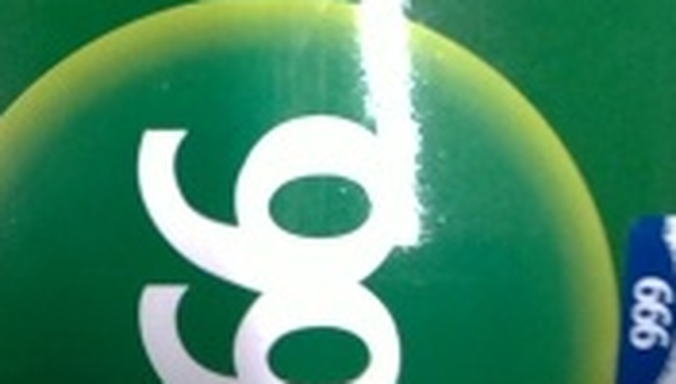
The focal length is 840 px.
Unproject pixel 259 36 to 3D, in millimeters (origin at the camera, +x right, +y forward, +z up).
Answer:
(-6, 64, 12)

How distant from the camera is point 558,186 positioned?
0.237 ft

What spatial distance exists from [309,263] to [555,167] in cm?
2.1

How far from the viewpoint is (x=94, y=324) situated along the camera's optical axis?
6.6 cm

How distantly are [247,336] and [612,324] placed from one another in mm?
30

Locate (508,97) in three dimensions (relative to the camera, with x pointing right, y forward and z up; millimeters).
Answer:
(13, 70, 8)

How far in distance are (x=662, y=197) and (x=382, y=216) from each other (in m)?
0.023

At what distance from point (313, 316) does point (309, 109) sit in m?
0.017

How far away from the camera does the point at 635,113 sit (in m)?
0.073

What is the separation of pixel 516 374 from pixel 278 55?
0.033 metres

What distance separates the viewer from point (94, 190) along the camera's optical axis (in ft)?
0.209

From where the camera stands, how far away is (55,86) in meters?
0.062

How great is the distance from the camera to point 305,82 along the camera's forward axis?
65 millimetres

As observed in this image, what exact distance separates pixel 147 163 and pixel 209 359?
17mm

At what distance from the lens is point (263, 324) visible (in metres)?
0.068

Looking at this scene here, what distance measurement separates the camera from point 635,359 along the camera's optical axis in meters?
0.078

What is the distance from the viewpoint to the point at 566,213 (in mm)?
73

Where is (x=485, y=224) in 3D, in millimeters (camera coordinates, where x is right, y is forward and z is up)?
(11, 71, -2)
